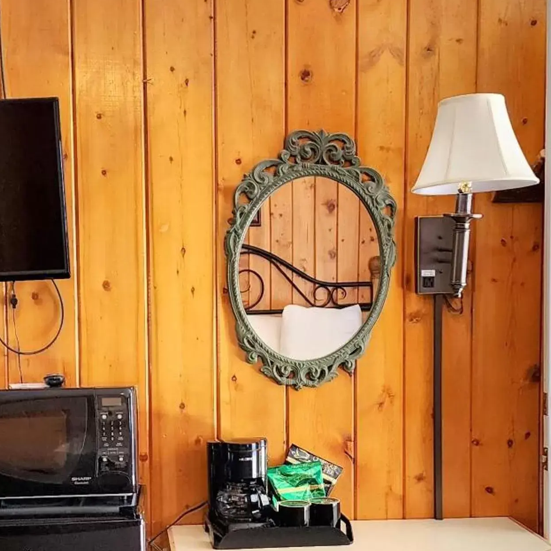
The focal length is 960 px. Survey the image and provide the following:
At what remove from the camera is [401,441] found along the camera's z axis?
2.64 m

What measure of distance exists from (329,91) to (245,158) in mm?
287

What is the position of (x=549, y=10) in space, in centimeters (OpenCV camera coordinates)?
(68, -66, 256)

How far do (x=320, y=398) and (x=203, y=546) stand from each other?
0.54 m

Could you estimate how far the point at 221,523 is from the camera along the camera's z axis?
2.33 m

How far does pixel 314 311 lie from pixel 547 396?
0.64 metres

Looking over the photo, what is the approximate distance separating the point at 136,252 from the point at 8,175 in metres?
0.41

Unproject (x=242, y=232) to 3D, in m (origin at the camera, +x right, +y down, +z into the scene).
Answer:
(-0.09, -0.11, 2.57)

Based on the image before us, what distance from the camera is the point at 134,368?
256 cm

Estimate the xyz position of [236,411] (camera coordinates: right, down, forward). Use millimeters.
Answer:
(-107, 370, 2590)

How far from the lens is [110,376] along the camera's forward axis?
255 cm

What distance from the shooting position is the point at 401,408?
265 cm

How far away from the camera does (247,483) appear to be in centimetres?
238

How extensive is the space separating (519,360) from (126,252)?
111 centimetres

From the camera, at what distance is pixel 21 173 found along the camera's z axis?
233 centimetres

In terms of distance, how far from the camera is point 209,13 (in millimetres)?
2608

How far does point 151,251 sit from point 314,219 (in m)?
0.44

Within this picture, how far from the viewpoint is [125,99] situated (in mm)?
2577
